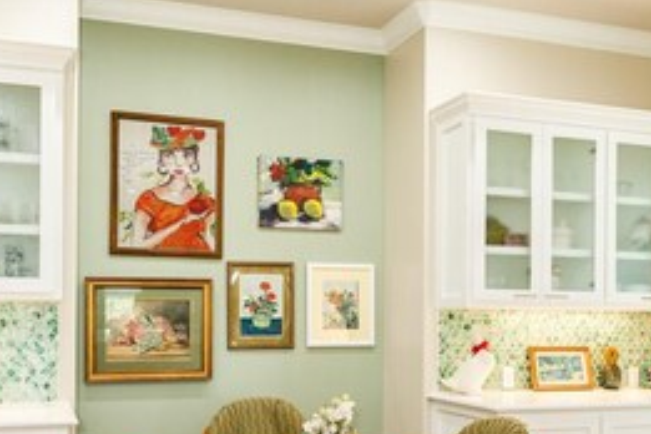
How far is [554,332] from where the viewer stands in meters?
4.64

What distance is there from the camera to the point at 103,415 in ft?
13.1

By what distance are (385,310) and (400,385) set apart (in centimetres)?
46

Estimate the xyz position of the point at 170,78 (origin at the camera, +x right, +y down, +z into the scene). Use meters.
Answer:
(-0.84, -0.73, 4.36)

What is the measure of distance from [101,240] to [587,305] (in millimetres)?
2616

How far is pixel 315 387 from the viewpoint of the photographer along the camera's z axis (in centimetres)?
443

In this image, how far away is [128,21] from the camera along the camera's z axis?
4304 mm

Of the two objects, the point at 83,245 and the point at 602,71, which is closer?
the point at 83,245

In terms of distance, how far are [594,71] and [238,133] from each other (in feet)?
7.01

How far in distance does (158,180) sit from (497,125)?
1.79 meters

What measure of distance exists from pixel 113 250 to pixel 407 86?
1875 millimetres

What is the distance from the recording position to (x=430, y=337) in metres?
4.26

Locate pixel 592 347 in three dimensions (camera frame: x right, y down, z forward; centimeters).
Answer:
(156, 78, 469)

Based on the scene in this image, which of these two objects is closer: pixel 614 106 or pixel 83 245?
pixel 83 245

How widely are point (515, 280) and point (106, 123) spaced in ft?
7.54

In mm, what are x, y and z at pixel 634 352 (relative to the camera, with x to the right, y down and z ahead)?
(1846, 828, 4794)

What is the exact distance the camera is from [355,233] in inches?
184

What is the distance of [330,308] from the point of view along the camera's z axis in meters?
4.54

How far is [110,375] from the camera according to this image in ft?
13.1

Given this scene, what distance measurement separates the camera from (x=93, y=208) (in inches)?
161
